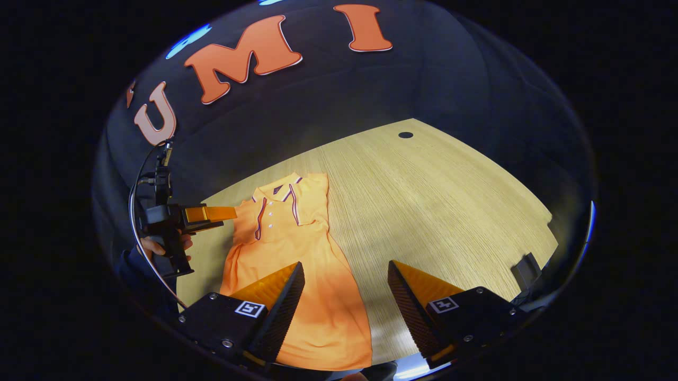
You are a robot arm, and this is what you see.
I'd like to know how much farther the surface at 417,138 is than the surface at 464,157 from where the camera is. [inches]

5.0in.

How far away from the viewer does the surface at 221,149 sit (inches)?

19.2in.

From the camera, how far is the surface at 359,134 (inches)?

24.7in.

